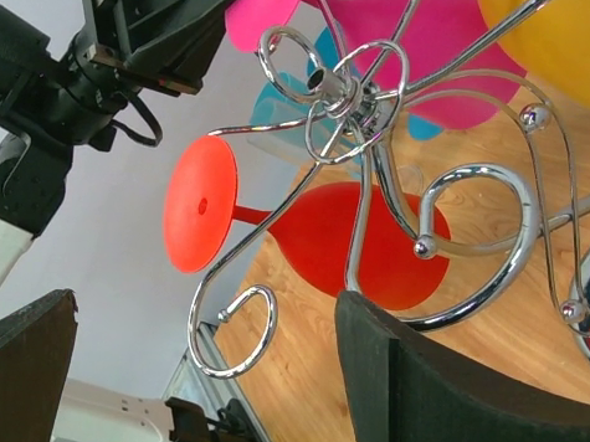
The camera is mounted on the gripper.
Along the viewing direction, how far away is the surface at (x=422, y=392)?
8.5 cm
Along the viewing direction, how far away is the surface at (x=162, y=255)?
89.3 cm
Along the viewing direction, how far away is the surface at (x=36, y=85)?
37.2 cm
